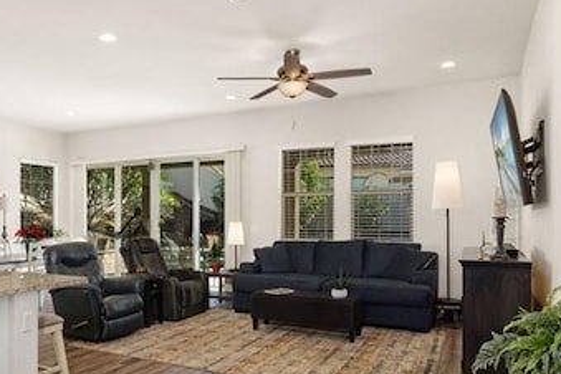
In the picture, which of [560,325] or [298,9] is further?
[298,9]

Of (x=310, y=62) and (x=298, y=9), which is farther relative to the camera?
(x=310, y=62)

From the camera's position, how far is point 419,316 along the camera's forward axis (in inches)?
223

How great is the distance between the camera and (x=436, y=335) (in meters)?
5.60

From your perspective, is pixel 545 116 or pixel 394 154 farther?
pixel 394 154

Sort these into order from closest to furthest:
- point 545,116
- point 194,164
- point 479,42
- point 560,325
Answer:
point 560,325
point 545,116
point 479,42
point 194,164

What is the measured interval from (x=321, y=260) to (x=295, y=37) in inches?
132

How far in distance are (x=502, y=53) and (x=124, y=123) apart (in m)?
5.94

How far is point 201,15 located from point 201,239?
16.4 ft

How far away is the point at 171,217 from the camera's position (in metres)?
8.58

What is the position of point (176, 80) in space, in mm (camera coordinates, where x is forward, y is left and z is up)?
(5906, 1328, 1325)

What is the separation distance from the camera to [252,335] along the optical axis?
529cm

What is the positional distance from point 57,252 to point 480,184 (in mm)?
5295

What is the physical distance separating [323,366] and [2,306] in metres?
2.73

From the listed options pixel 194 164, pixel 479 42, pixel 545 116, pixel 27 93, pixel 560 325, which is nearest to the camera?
pixel 560 325

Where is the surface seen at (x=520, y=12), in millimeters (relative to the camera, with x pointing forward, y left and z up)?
(4410, -1951, 1447)

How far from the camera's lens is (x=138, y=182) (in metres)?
8.81

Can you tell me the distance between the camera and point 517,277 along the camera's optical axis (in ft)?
12.2

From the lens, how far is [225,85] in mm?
6265

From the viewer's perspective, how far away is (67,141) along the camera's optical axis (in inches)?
366

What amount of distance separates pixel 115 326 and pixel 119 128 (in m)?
4.98

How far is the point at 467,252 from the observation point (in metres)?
6.08

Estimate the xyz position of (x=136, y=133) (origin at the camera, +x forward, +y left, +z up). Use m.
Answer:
(8.77, 2.74, 1.01)
